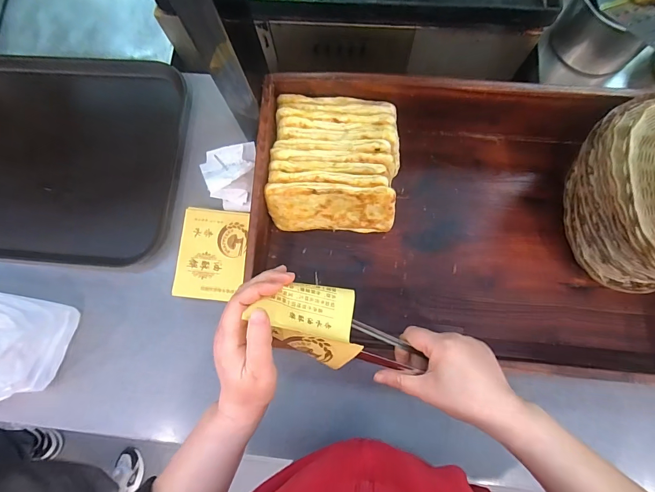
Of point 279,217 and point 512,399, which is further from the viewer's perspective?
point 279,217

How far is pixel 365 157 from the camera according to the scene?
0.489m

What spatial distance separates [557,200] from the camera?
0.535m

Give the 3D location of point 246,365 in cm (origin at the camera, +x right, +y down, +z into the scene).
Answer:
(-6.6, 9.8, 29.2)

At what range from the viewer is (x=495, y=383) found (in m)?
0.320

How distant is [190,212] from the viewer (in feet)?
1.797

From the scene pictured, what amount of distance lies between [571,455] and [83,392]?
625 millimetres

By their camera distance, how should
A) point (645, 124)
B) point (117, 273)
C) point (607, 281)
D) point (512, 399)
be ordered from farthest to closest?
1. point (117, 273)
2. point (607, 281)
3. point (645, 124)
4. point (512, 399)

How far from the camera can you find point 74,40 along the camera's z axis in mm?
670

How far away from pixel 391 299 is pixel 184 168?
1.304 ft

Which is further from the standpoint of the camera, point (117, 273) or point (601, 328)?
point (117, 273)

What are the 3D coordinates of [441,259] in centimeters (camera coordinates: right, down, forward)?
(17.3, 2.1, 54.1)

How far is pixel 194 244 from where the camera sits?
54.1cm

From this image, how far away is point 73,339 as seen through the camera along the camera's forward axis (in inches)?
21.21

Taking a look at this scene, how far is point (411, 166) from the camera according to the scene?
56.7 cm

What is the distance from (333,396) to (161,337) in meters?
0.276

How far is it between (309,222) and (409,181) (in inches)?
6.75

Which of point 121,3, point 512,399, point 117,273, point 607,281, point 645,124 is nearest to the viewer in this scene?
point 512,399

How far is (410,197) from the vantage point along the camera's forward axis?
1.836ft

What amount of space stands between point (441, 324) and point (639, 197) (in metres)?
0.278

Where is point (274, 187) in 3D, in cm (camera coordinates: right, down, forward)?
(-7.2, -8.0, 48.3)

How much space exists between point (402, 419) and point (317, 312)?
0.286 metres
